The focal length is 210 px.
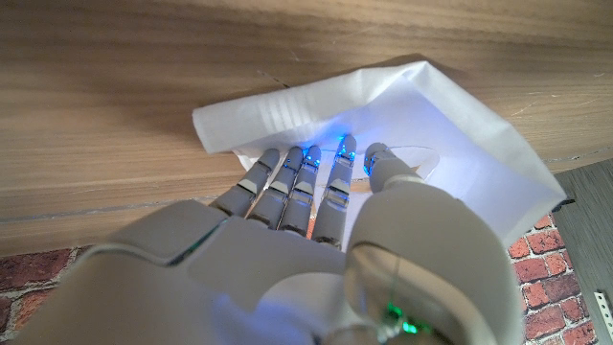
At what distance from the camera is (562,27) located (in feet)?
0.358

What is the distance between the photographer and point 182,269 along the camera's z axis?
56 mm

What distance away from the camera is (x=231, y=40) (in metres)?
0.090

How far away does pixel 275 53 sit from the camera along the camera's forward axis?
0.097 meters

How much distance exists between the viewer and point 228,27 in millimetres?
85

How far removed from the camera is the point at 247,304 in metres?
0.055

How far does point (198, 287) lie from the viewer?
0.055 m
